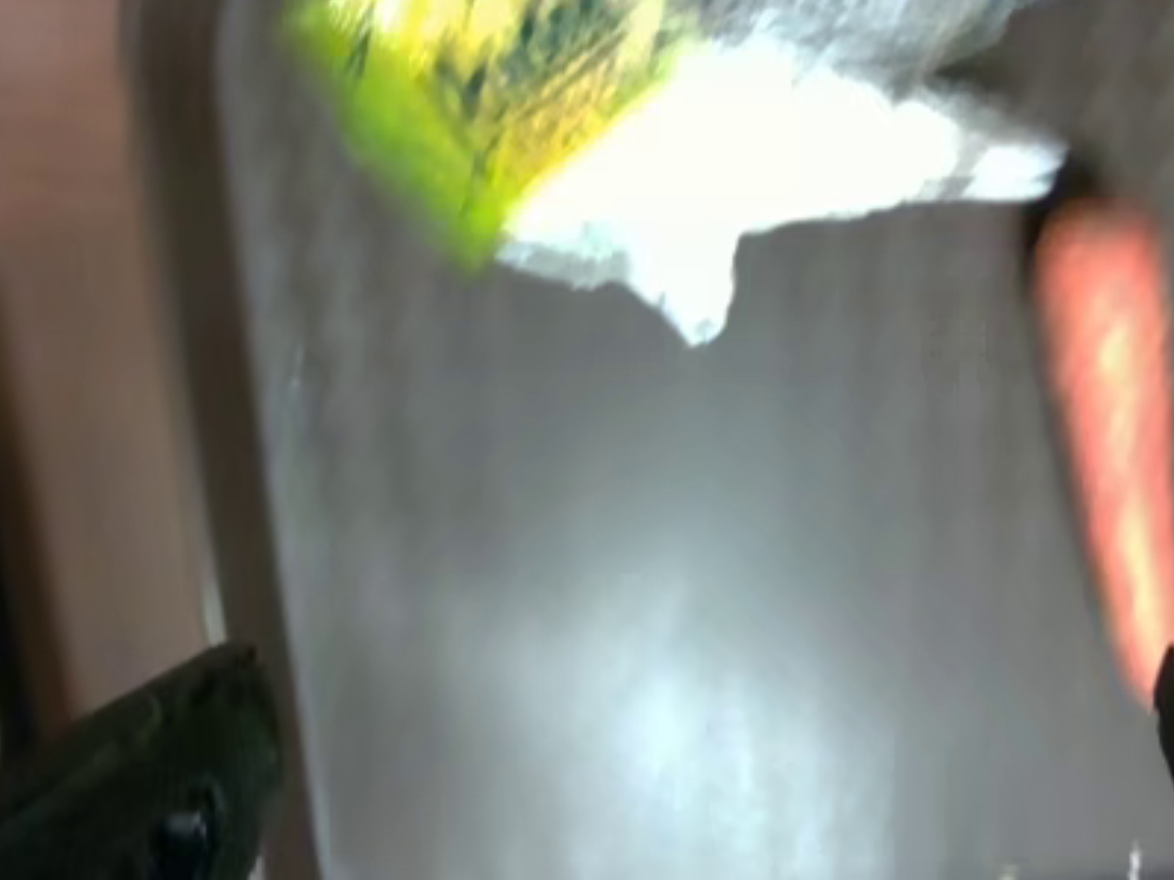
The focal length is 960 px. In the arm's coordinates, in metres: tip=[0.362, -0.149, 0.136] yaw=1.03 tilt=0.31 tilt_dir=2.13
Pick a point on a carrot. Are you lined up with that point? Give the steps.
Carrot: pixel (1101, 272)
Going straight down, the gripper lands at: (626, 385)
Gap right in the picture ≈ 0.104 m
Gap up in the picture ≈ 0.030 m
Picture right, in the arm's axes = (cos(yaw), sin(yaw)) = (cos(1.03), sin(1.03)) = (0.515, 0.857)
Picture up, in the arm's axes = (-sin(yaw), cos(yaw)) = (-0.857, 0.515)
Move = gap right * picture right + gap up * picture up = 0.104 * (0.515, 0.857) + 0.030 * (-0.857, 0.515) = (0.028, 0.105) m
New position = tip + move = (0.362, -0.149) + (0.028, 0.105) = (0.390, -0.044) m
Length of the move = sqrt(0.028^2 + 0.105^2) = 0.109 m
Lined up (within 0.02 m)? 0.109 >= 0.02, so no
